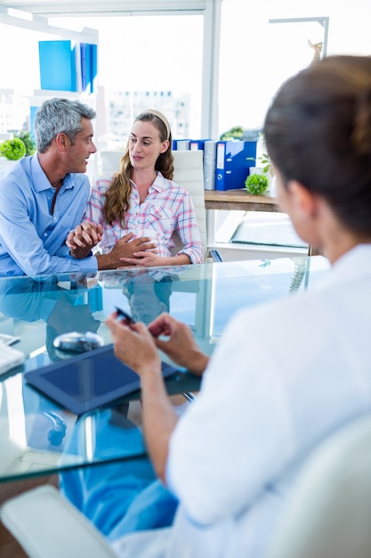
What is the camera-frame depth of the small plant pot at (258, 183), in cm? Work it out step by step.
Opposite edges: (245, 184), (268, 184)
Actual span parallel to the image plane ≈ 15.8 cm
Apparent span = 268 - 245 = 23 px
Focal length ≈ 540 px
Depth = focal length × actual span / apparent span = 540 × 15.8 / 23 = 371.0 cm
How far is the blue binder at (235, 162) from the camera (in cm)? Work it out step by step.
Opposite edges: (235, 140), (235, 189)
Actual span parallel to the image plane ≈ 34.3 cm
Apparent span = 189 - 140 = 49 px
Depth = focal length × actual span / apparent span = 540 × 34.3 / 49 = 378.0 cm
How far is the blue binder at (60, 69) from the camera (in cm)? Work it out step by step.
Opposite edges: (57, 40), (58, 91)
Actual span parallel to the image plane ≈ 35.5 cm
Apparent span = √((58 - 57)² + (91 - 40)²) = 51 px
Depth = focal length × actual span / apparent span = 540 × 35.5 / 51 = 375.9 cm
